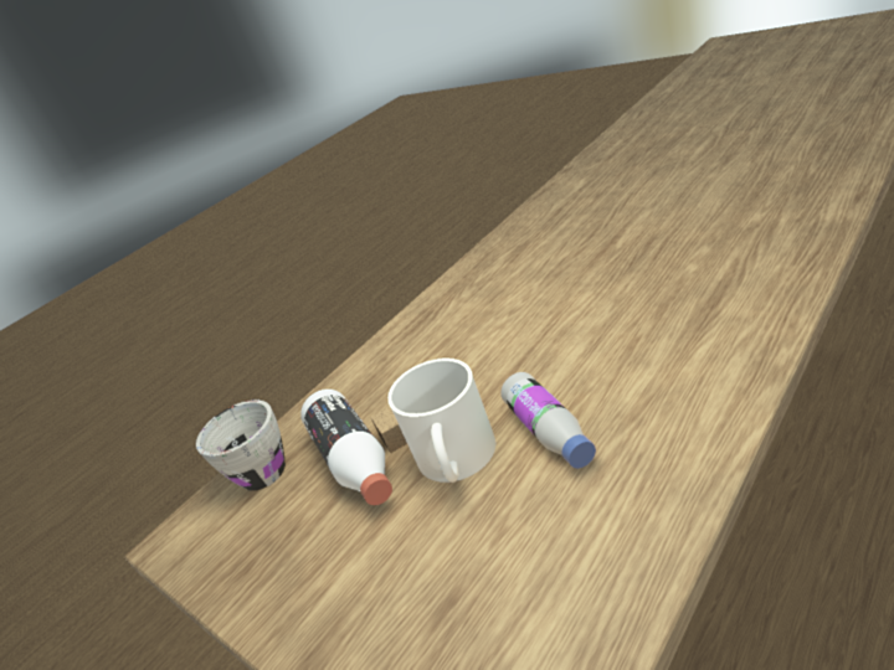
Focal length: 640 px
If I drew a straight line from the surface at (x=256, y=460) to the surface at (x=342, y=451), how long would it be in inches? 5 inches
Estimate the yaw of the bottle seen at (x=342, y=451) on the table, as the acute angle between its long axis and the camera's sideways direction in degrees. 61°
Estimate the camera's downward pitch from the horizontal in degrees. 31°
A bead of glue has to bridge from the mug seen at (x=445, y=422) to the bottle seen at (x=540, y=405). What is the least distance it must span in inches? 1 inch
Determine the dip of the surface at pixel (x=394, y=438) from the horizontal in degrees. 90°
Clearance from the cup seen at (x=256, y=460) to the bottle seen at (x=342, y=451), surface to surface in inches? 1 inch
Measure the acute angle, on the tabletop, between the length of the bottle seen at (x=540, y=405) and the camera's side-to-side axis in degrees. 67°
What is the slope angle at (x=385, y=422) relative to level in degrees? 1°
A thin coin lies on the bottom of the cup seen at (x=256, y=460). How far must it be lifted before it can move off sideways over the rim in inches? 3 inches
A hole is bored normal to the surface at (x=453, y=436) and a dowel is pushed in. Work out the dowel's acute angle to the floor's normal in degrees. 90°
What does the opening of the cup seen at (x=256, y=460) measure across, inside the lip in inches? 3 inches
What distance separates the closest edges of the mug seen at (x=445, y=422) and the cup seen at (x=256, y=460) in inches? 6 inches
